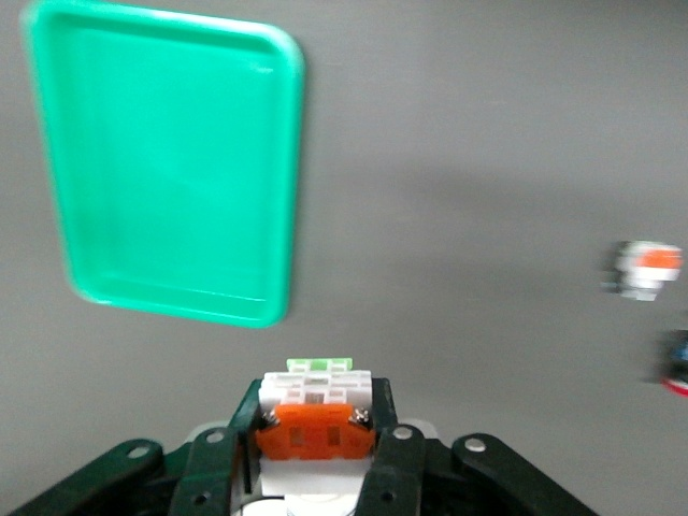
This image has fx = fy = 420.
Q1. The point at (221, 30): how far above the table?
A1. about 2.2 centimeters

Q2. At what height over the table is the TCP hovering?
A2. about 32.9 centimeters

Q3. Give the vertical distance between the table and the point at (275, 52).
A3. about 2.0 centimeters

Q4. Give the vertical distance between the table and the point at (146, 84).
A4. about 0.0 centimeters

